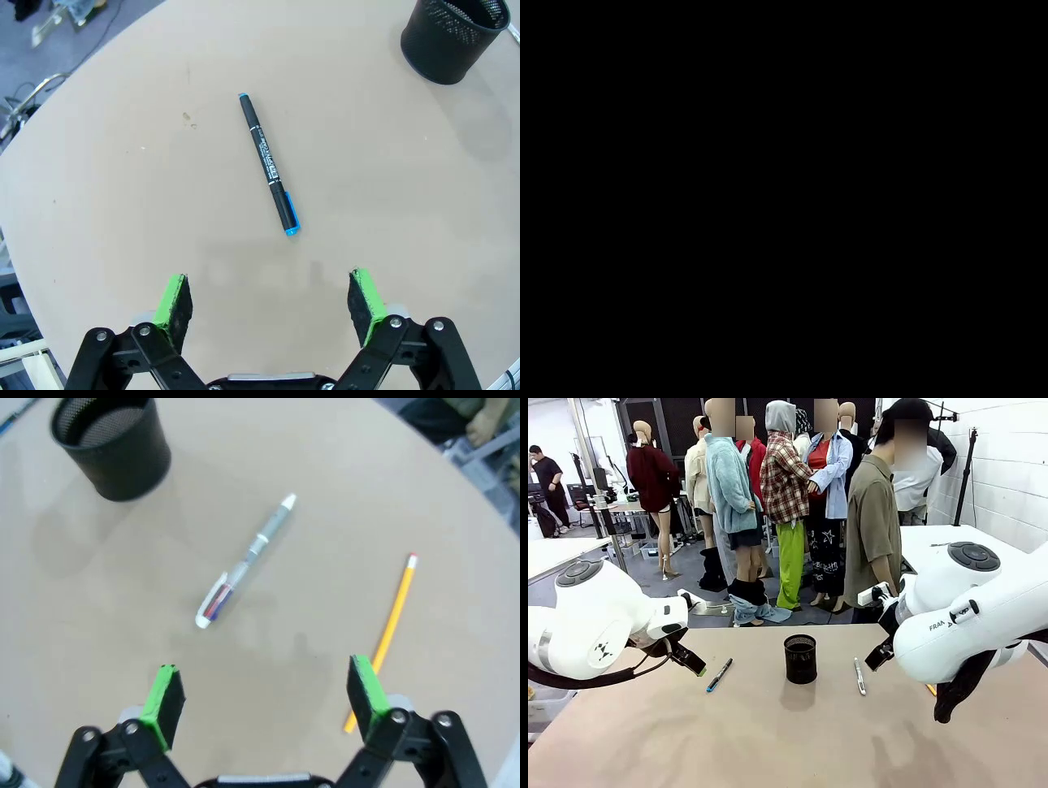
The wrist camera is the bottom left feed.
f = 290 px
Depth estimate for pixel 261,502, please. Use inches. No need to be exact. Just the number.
10
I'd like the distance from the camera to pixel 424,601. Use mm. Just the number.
275
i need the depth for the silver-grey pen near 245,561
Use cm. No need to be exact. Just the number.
25
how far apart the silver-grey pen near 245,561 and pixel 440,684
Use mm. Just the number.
244
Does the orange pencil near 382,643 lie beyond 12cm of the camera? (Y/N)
Y
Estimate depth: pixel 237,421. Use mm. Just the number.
264
